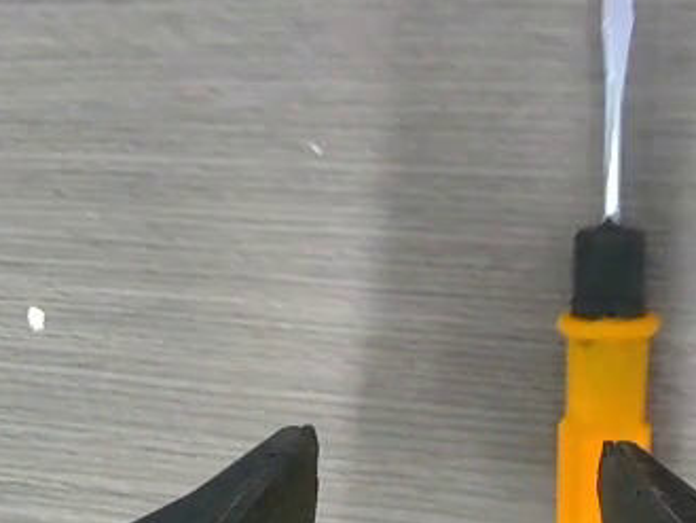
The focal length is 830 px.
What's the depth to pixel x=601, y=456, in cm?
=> I'd estimate 14.9 centimeters.
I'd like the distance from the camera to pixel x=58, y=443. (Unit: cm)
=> It's roughly 21.2 centimeters from the lens.
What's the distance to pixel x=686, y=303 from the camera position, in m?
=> I'd estimate 0.158 meters.
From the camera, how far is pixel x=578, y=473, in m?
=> 0.159 meters.
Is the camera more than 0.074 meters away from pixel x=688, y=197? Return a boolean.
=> True
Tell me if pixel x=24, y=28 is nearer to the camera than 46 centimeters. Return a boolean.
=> True
